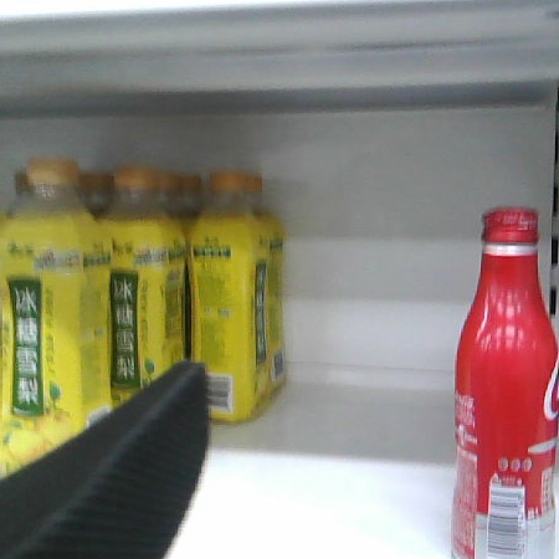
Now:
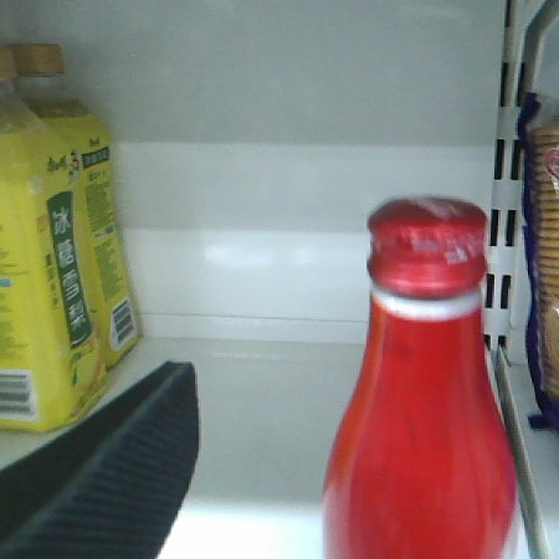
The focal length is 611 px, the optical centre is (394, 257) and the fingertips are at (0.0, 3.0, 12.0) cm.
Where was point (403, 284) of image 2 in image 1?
[498, 240]
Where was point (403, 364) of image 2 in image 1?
[498, 279]
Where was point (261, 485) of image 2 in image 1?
[388, 453]
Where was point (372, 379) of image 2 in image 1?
[483, 290]
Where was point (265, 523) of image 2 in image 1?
[394, 469]
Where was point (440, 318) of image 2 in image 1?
[515, 254]
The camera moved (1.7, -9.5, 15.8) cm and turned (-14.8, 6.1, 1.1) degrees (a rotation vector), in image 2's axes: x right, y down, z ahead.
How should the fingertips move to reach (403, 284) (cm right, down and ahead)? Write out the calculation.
Match in image 1: (498, 240)
Lens distortion: small
With the camera's turn undone = (498, 240) rotated by (14.8, -6.1, -1.1) degrees = (433, 77)
Disparity in y = 77 − 284 = -207 px
Pixels from centre = 77 − 257 = -180 px
Depth = (focal length × move down − pixels from centre × move ahead) ÷ disparity = (611 × (-9.5) − (-180) × 15.8) ÷ (-207) = (-5804.5 − (-2844)) ÷ (-207) = -2960.5 ÷ (-207) = 14.3 cm
Right of the camera = (x − centre x) × depth ÷ focal length = (403 − 394) × 14.3 ÷ 611 = 0.2 cm
Down from the camera = (y − centre y) × depth ÷ focal length = (284 − 257) × 14.3 ÷ 611 = 0.6 cm
From the fingertips = (right, down, depth) − fingertips = (0.2, 0.6, 14.3) − (0.0, 3.0, 12.0) = (0.2, -2.4, 2.3) cm
Would the fingertips close on that exact spot? no
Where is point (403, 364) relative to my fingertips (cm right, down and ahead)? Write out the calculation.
Match in image 1: (498, 279)
Lens distortion: small
With the camera's turn undone = (498, 279) rotated by (14.8, -6.1, -1.1) degrees = (432, 118)
Disparity in y = 118 − 364 = -246 px
Pixels from centre = 118 − 257 = -139 px
Depth = (focal length × move down − pixels from centre × move ahead) ÷ disparity = (611 × (-9.5) − (-139) × 15.8) ÷ (-246) = (-5804.5 − (-2196.2)) ÷ (-246) = -3608.3 ÷ (-246) = 14.7 cm
Right of the camera = (x − centre x) × depth ÷ focal length = (403 − 394) × 14.7 ÷ 611 = 0.2 cm
Down from the camera = (y − centre y) × depth ÷ focal length = (364 − 257) × 14.7 ÷ 611 = 2.6 cm
From the fingertips = (right, down, depth) − fingertips = (0.2, 2.6, 14.7) − (0.0, 3.0, 12.0) = (0.2, -0.4, 2.7) cm
Would the fingertips close on that exact spot? no
